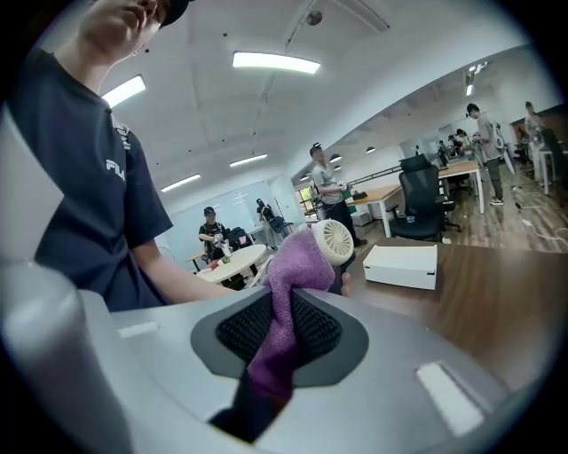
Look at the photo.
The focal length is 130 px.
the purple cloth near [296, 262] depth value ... 0.11 meters.
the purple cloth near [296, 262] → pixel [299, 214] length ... 5.65 meters.
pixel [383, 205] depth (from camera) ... 1.68 meters.
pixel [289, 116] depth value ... 3.55 meters.
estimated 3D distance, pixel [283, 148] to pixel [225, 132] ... 2.44 meters.
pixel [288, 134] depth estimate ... 4.35 meters.
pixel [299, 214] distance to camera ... 5.71 meters.
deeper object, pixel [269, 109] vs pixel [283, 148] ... Pixel [283, 148].
